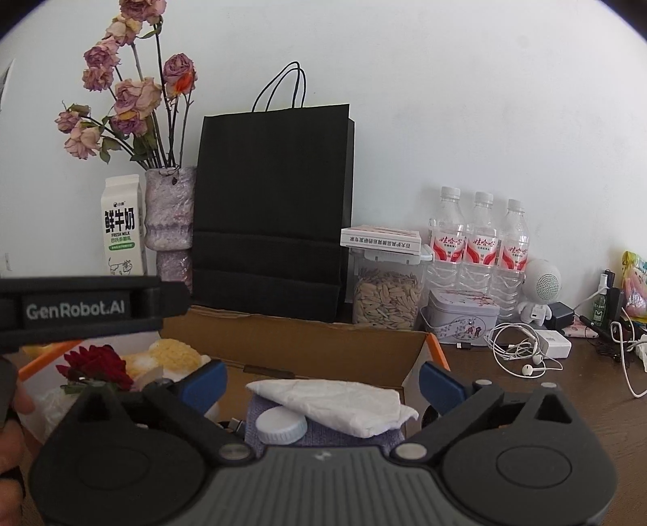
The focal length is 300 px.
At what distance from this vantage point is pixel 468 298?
16.49 inches

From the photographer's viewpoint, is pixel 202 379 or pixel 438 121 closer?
pixel 202 379

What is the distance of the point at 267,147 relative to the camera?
1.341ft

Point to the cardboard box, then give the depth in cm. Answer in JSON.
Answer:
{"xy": [307, 344], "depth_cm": 30.2}

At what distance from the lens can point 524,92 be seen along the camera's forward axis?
0.379m

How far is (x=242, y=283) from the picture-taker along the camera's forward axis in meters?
0.472

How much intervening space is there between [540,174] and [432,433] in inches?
22.88

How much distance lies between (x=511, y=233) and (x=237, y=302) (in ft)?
1.573

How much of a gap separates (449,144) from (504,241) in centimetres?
19.3

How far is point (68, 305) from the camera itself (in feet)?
0.251

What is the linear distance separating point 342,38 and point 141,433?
2.063 feet

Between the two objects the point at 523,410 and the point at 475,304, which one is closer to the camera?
the point at 523,410

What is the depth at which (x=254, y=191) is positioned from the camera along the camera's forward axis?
429mm

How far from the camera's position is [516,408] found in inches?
2.91

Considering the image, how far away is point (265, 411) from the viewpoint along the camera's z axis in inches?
7.13

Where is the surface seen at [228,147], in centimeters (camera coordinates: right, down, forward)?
(-15.1, -22.9, 41.9)

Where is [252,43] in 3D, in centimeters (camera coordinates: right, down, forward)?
(-14.4, -50.4, 44.0)
